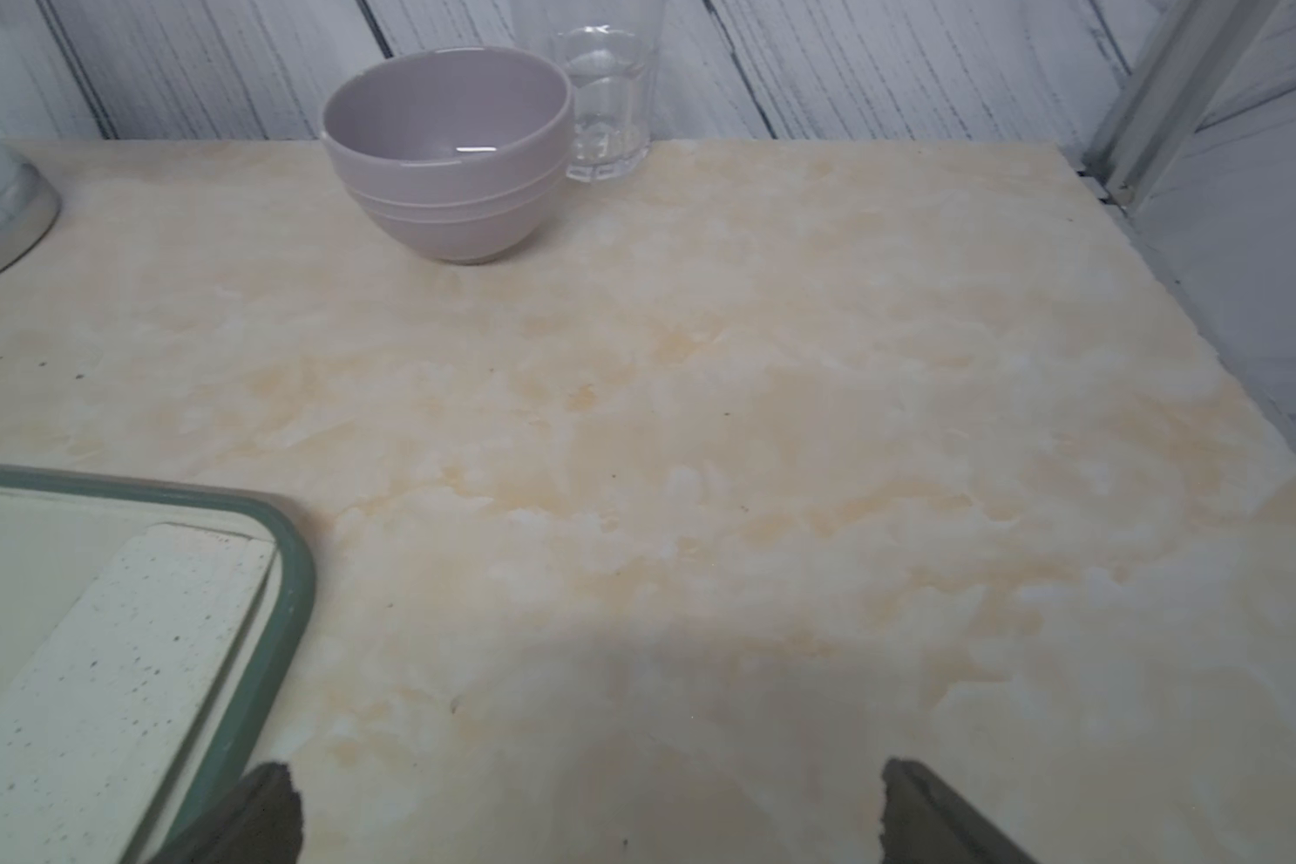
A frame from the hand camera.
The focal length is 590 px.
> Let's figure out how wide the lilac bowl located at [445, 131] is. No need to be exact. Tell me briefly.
4 inches
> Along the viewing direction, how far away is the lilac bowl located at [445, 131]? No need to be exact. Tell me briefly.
Roughly 14 inches.
